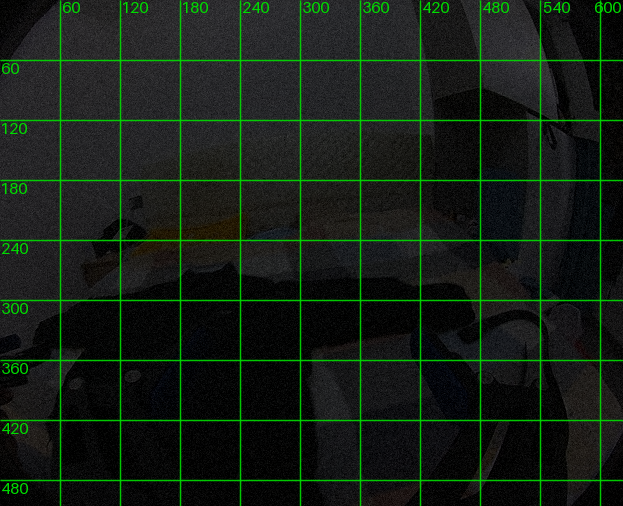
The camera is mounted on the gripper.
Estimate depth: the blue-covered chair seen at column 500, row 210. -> 33.2 inches from the camera.
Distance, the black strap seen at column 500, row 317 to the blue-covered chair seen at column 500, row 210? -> Estimated: 26.3 inches.
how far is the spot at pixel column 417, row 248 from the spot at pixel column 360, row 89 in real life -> Around 37.6 inches, point to point.
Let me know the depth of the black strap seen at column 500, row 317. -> I'd say 18.1 inches.
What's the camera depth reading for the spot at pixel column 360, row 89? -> The spot at pixel column 360, row 89 sits about 43.3 inches away.
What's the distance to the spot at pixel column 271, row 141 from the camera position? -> Close to 45.0 inches.
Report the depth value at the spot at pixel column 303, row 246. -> It's 38.2 inches away.
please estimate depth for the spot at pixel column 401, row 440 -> Approximately 10.6 inches.
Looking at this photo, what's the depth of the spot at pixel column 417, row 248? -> It's 34.7 inches away.
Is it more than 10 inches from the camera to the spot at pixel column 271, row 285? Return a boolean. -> True
